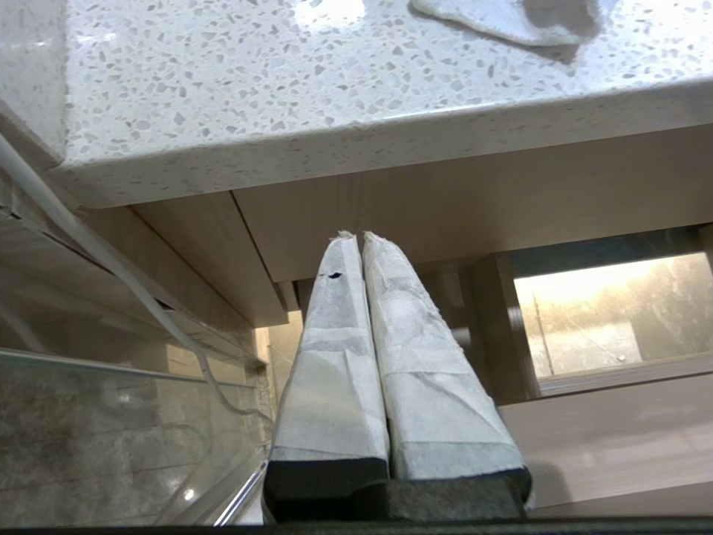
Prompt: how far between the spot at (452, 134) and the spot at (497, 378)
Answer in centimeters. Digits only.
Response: 54.8

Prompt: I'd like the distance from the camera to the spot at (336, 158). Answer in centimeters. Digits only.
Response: 18.4

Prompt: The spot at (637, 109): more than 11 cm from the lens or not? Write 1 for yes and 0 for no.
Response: 1

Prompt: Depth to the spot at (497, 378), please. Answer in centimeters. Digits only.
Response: 67.0

